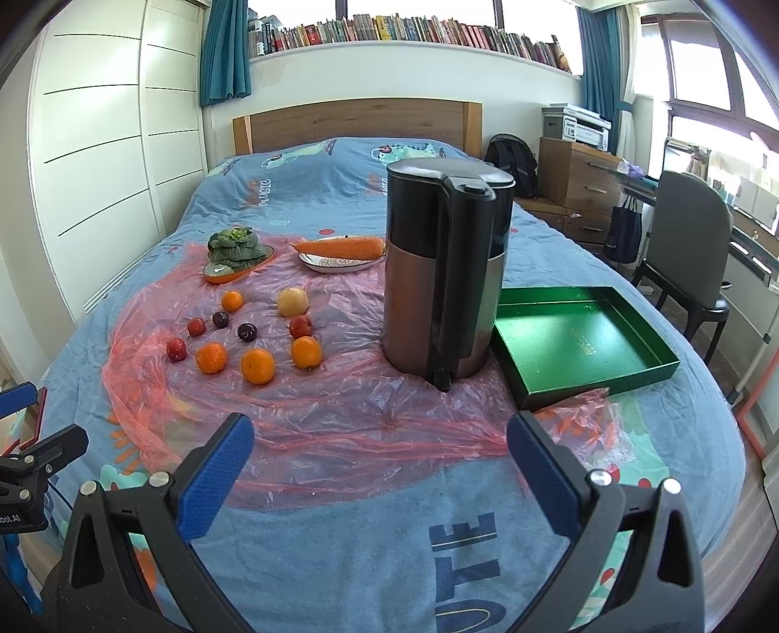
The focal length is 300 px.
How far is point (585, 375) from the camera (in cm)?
32.8
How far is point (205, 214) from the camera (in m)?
1.084
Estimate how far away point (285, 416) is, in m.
0.302
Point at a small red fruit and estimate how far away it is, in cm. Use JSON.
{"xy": [176, 348], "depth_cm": 37.1}
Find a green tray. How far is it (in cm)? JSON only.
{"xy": [561, 344], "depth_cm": 38.2}
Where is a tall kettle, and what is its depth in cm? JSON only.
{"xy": [447, 319], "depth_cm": 23.6}
